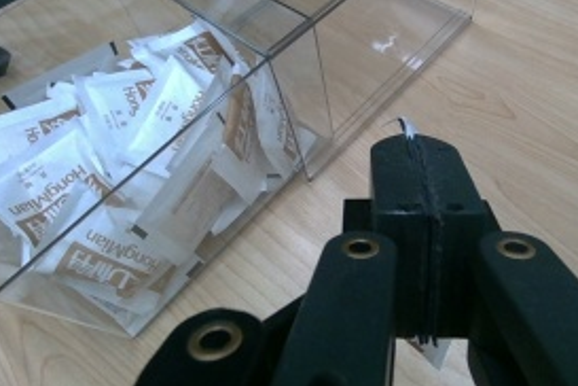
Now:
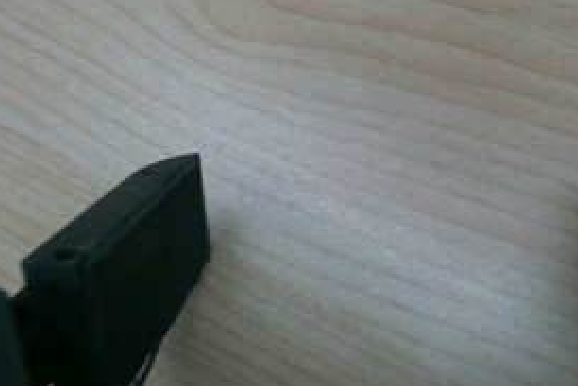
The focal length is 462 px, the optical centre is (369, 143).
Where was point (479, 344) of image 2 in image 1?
out of view
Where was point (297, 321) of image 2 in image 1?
out of view
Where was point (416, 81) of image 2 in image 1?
out of view
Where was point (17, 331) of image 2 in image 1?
on the gripper
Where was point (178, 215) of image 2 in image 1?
on the gripper
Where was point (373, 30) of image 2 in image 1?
out of view
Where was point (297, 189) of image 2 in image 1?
out of view
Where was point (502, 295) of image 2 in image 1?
out of view
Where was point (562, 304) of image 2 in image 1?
out of view
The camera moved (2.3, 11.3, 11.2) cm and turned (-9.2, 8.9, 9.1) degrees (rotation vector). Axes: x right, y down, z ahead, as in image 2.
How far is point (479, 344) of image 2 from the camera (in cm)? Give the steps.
Same point in image 1: out of view, so can't triangulate
Estimated depth ≈ 9.3 cm
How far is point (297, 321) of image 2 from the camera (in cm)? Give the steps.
Same point in image 1: out of view, so can't triangulate
Estimated depth ≈ 9.5 cm
